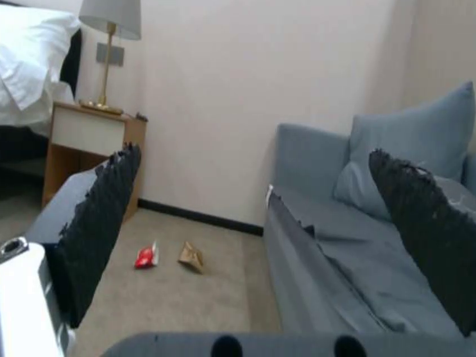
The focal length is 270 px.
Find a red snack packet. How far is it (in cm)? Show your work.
Location: (148, 256)
Opposite edges: (136, 259), (157, 252)
Span in pixels = √((157 - 136)² + (259 - 252)²) = 22 px
Real span ≈ 8.9 cm
Distance from the camera = focal length · real span / span in pixels = 270 · 8.9 / 22 = 109.2 cm
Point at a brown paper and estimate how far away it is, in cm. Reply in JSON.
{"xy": [191, 257], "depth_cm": 120.9}
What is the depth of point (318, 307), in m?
0.57
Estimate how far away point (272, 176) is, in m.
1.71
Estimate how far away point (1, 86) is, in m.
1.12
